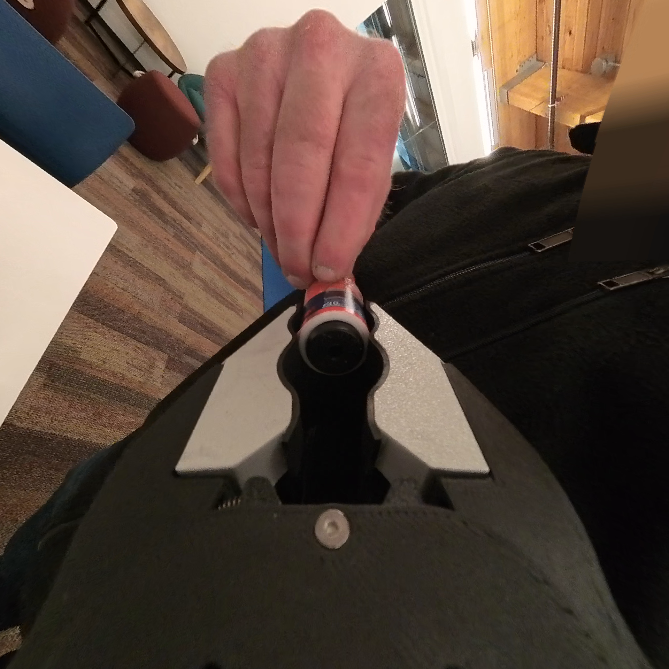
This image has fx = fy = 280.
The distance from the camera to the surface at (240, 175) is 0.129 m.
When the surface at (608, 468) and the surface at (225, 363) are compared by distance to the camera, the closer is the surface at (225, 363).
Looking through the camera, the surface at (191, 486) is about 0.059 m away.
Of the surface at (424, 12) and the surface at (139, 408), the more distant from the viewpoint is the surface at (424, 12).
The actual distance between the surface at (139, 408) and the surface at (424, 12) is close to 3.989 m.
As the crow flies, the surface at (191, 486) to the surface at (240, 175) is 0.127 m.
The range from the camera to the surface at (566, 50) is 2.624 m.
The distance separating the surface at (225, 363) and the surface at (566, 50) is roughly 4.283 m.
